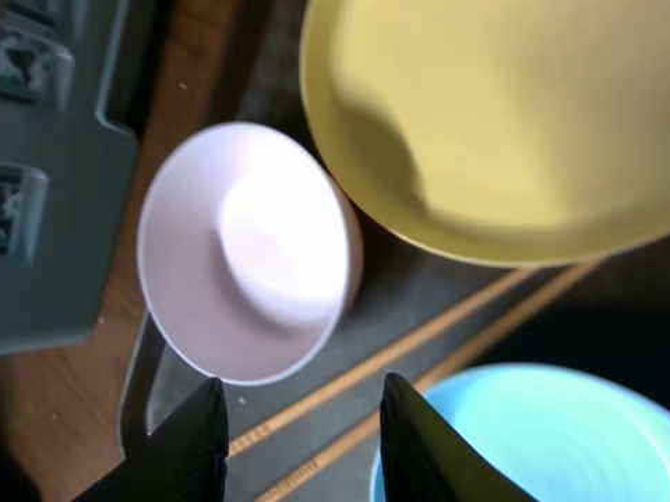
The spot at (222, 248) appears at a camera distance of 26.2 cm.
Relative to the camera, the spot at (158, 229) sits at a depth of 23.1 cm.
The camera sees the spot at (254, 283) at a depth of 25.7 cm.
The z-distance from the camera to the spot at (662, 240) is 17.9 cm.
For the spot at (441, 223) versus the spot at (177, 360), the deeper object is the spot at (177, 360).
The spot at (655, 106) sits 17.7 cm from the camera.
The Euclidean distance from the spot at (177, 360) to the spot at (254, 283) measures 8.0 cm.
distance from the spot at (655, 106) to the spot at (441, 223) is roughly 8.7 cm
